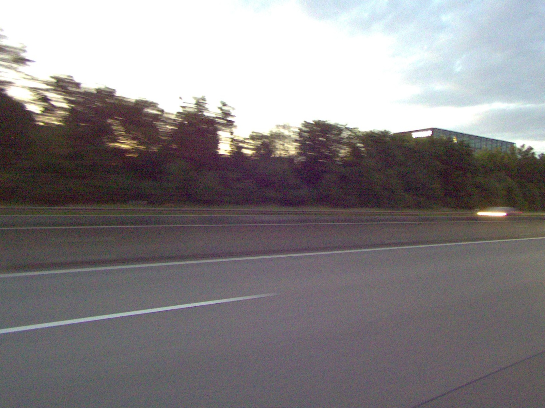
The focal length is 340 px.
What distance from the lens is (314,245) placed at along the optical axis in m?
11.1

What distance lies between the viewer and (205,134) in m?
38.1

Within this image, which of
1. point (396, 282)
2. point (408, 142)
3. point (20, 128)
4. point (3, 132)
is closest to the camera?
point (396, 282)

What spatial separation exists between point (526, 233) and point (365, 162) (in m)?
30.9

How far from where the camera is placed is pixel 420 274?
739cm

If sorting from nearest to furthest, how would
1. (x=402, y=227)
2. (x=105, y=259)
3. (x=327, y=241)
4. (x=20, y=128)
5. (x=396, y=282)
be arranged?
1. (x=396, y=282)
2. (x=105, y=259)
3. (x=327, y=241)
4. (x=402, y=227)
5. (x=20, y=128)

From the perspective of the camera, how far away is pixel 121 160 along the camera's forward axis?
3616 cm

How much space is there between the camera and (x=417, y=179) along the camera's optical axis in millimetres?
55435

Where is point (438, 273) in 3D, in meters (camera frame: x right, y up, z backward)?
(3.77, -1.53, -7.52)

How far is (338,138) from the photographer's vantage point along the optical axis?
44438 millimetres

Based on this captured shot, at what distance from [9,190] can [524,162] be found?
91971 millimetres

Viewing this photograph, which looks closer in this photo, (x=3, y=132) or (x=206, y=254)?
(x=206, y=254)

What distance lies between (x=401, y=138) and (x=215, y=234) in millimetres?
56383

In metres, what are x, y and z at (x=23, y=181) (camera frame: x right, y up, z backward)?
(-20.61, 1.76, -28.19)

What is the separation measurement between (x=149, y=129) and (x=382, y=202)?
33.1 metres

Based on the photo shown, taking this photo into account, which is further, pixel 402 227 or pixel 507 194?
pixel 507 194

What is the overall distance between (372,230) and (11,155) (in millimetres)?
34819

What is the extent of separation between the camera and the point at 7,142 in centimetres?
3148

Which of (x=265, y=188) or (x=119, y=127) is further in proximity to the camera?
(x=265, y=188)

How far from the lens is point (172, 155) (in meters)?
36.0

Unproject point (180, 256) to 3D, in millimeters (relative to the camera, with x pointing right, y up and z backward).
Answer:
(-2432, -1338, -8911)

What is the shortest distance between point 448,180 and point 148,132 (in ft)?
171

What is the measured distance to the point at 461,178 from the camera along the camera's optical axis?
58.0 meters
